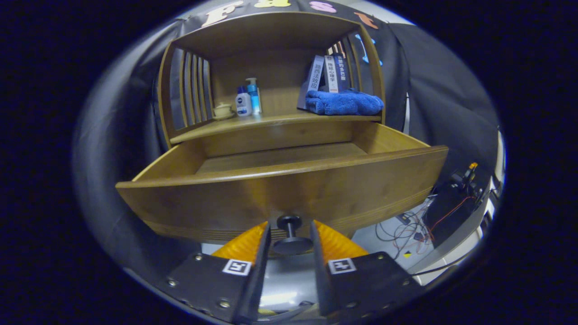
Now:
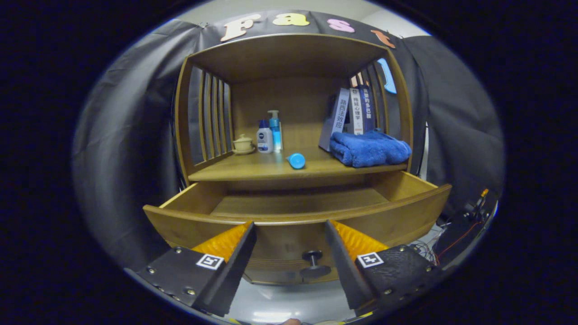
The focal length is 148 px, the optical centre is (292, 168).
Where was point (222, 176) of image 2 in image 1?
[203, 132]
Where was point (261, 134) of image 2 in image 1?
[239, 99]
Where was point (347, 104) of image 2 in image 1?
[322, 68]
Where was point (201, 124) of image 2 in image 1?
[182, 97]
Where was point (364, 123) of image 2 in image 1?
[339, 84]
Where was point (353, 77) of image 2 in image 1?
[329, 48]
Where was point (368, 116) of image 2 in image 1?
[343, 78]
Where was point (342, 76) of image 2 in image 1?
[318, 47]
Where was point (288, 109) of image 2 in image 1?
[266, 78]
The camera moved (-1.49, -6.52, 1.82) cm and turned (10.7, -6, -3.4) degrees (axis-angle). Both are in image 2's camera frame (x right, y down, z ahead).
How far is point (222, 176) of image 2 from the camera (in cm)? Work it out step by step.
In image 1: (203, 132)
Lens distortion: too large to triangulate
Estimated depth ~ 28.7 cm
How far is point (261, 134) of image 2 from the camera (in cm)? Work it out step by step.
In image 1: (239, 99)
Lens distortion: too large to triangulate
Estimated depth ~ 50.9 cm
